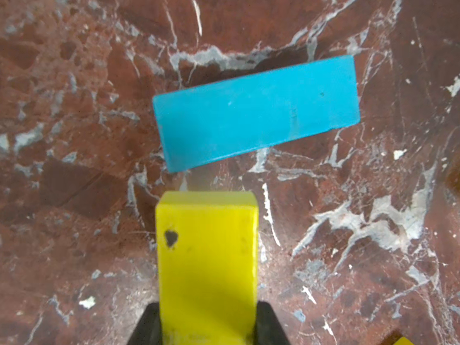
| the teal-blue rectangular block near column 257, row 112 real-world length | 90 mm |
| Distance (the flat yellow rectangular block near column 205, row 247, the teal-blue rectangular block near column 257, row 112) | 60 mm |
